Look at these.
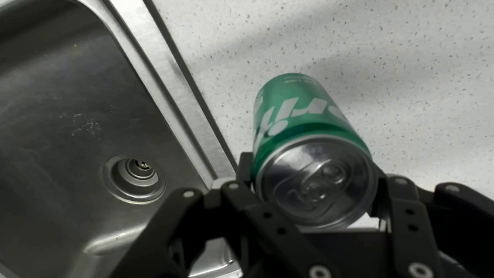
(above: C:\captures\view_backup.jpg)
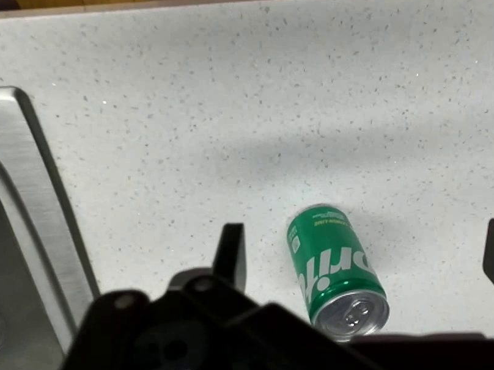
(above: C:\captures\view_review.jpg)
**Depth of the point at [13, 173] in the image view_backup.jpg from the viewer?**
It's roughly 49 cm from the lens.

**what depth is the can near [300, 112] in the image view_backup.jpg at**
That's 15 cm.

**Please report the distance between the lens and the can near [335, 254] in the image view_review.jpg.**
About 32 cm from the camera.

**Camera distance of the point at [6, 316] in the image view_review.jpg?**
Roughly 57 cm from the viewpoint.

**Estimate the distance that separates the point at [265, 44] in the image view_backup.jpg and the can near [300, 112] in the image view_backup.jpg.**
Around 14 cm.

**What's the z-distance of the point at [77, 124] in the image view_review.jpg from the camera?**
Approximately 33 cm.

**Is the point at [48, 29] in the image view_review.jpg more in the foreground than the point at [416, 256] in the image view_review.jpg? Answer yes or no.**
yes

